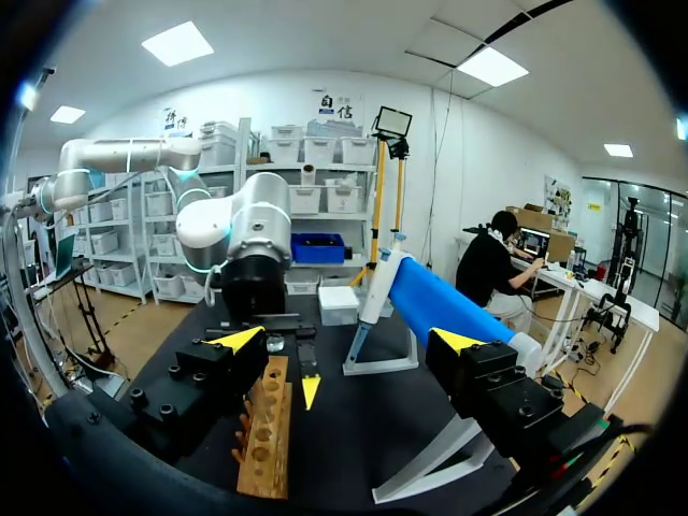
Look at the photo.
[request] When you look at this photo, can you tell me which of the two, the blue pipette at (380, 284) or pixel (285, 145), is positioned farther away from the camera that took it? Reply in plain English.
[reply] Pixel (285, 145) is farther.
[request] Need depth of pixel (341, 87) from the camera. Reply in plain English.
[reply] Roughly 6.8 feet from the viewpoint.
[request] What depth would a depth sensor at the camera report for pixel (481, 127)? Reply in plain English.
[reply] Around 7.8 feet.
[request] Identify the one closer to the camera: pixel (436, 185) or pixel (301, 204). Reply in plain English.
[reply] The closer one is pixel (301, 204).
